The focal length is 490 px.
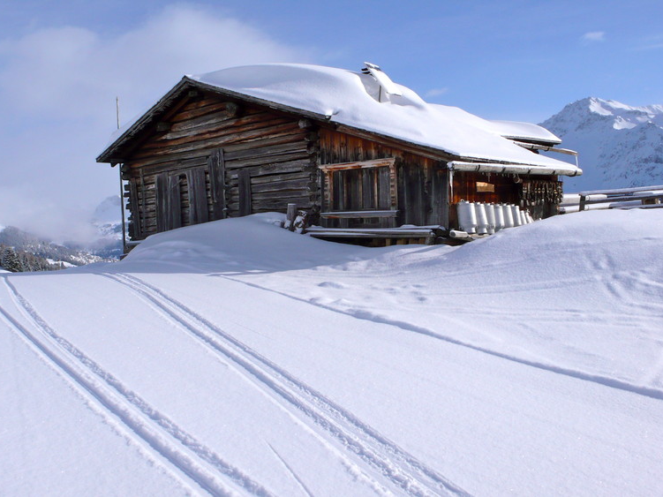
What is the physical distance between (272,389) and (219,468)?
3.46 feet

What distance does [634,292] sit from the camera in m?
6.11

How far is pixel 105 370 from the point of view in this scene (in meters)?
3.86

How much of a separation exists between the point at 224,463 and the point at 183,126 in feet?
48.8

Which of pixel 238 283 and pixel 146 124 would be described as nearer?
pixel 238 283

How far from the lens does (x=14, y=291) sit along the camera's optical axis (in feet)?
24.8

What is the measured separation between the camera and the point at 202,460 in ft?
8.50

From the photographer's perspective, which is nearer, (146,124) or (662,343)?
(662,343)

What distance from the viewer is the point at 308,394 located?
11.4 ft

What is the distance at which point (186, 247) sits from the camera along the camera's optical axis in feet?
38.9

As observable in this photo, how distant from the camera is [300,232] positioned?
1272 cm

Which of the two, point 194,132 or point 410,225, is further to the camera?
point 194,132

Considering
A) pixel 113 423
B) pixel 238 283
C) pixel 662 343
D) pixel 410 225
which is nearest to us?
pixel 113 423

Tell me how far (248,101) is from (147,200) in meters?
6.20

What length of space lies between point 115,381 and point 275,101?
403 inches

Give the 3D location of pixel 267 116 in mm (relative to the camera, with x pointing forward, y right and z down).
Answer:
(14079, -1818, -3755)

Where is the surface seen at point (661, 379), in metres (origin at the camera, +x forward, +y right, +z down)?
(3.91, 2.56, 1.01)

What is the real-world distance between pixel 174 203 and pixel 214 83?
14.2 feet

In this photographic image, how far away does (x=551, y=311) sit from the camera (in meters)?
5.87

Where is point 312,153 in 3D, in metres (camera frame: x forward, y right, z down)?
(13.24, -0.50, -2.55)

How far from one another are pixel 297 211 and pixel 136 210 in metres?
7.60

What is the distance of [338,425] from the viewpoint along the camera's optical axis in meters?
3.04

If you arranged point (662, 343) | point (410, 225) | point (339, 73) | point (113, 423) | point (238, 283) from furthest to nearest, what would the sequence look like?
point (339, 73), point (410, 225), point (238, 283), point (662, 343), point (113, 423)
